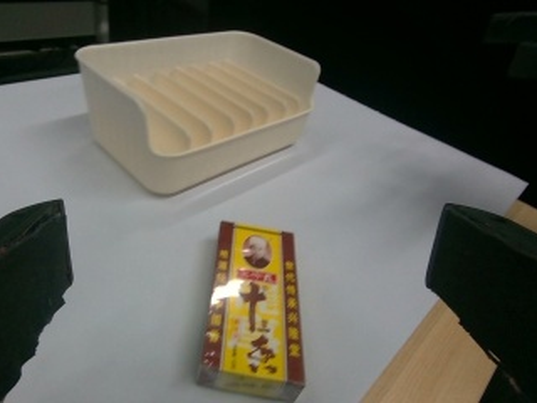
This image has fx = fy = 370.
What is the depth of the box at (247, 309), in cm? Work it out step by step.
True size ≈ 5.8 cm
Edge pixels: (210, 304), (301, 318)
Apparent size = sqrt((301 - 210)^2 + (318 - 304)^2) = 92 px
Depth = focal length * true size / apparent size = 370 * 5.8 / 92 = 23.3 cm
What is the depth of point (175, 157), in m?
0.298
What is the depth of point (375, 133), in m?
0.504
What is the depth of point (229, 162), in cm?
36.0
